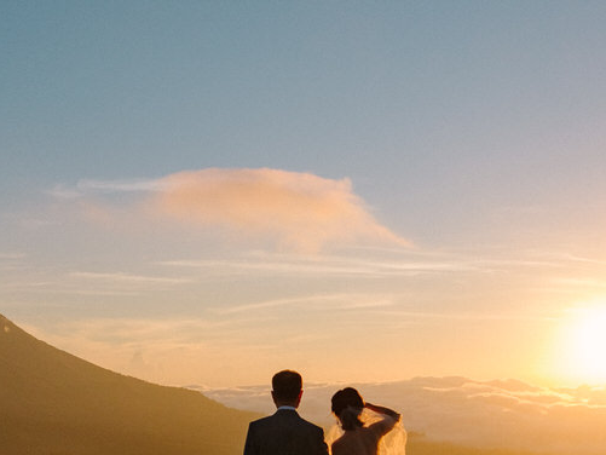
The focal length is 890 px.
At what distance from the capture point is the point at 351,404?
7.85 m

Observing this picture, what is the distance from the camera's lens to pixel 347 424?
26.0 feet

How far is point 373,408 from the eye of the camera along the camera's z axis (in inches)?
322

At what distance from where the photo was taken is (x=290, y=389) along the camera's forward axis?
7512mm

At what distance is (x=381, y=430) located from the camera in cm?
797
